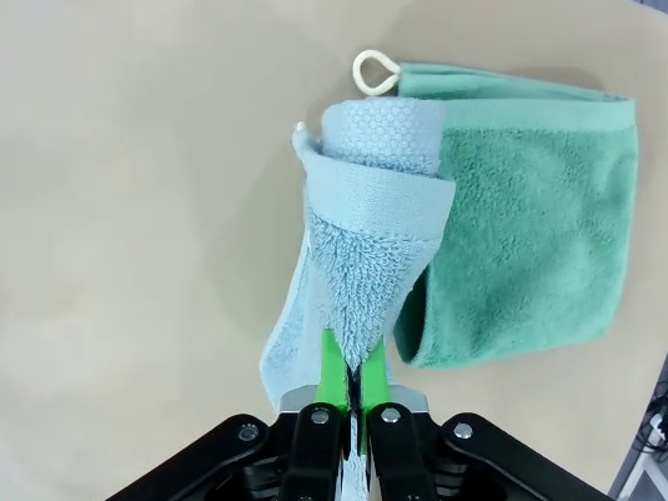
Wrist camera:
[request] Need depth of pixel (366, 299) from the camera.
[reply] roughly 12.8 centimetres
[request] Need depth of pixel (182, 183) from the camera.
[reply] roughly 30.2 centimetres
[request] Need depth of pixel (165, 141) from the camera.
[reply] roughly 29.5 centimetres
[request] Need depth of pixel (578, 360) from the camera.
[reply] roughly 32.5 centimetres
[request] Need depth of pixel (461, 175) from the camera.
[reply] roughly 27.2 centimetres
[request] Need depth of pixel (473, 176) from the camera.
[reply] roughly 27.1 centimetres
